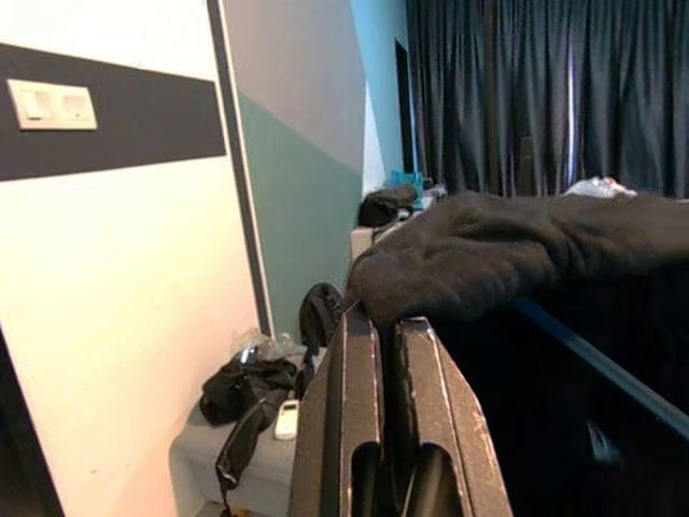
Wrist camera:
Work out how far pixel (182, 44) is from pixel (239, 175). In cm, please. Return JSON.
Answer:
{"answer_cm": 36.5}
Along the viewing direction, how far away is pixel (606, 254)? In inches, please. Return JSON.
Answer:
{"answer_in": 4.6}
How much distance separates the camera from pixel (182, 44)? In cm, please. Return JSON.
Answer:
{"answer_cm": 109.1}
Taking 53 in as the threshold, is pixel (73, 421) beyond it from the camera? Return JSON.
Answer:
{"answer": false}
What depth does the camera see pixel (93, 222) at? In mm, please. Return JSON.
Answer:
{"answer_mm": 822}
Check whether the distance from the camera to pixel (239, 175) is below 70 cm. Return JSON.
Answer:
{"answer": false}
